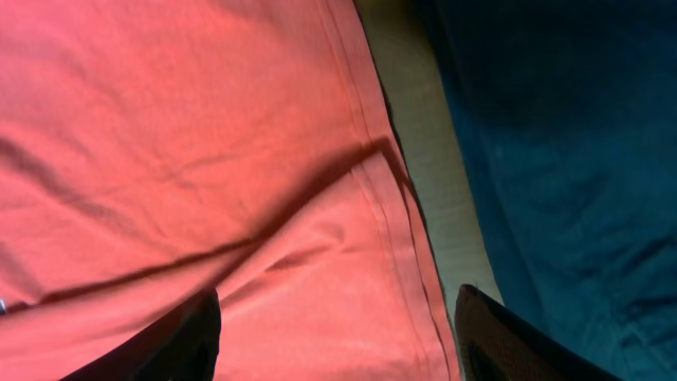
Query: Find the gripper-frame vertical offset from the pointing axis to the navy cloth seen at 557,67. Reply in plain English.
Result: In gripper coordinates, the vertical correction needed to align with the navy cloth seen at 557,67 is 5.8 centimetres up.
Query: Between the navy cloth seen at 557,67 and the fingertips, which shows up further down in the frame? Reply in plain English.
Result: The fingertips are further down in the frame.
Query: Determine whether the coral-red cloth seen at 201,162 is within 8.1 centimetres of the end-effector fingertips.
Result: no
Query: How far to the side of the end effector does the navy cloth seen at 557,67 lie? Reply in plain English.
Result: The TCP must translate sideways to align with the navy cloth seen at 557,67, by 9.4 centimetres to the right.
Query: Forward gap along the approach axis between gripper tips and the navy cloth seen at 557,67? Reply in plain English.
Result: In the pointing direction, the distance still to close between the jaws and the navy cloth seen at 557,67 is 8.2 centimetres.
